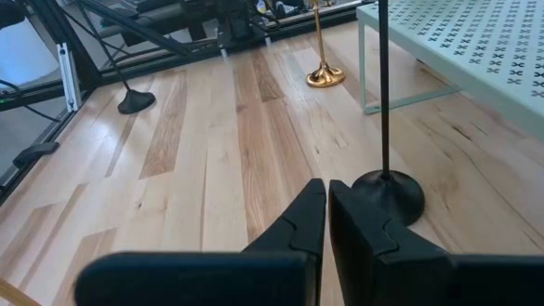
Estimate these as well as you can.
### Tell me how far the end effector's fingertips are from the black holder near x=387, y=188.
roughly 17cm

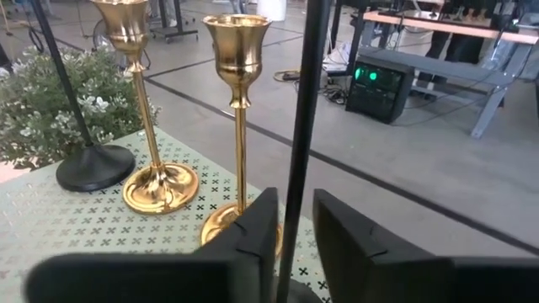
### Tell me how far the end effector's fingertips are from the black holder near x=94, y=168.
roughly 22cm

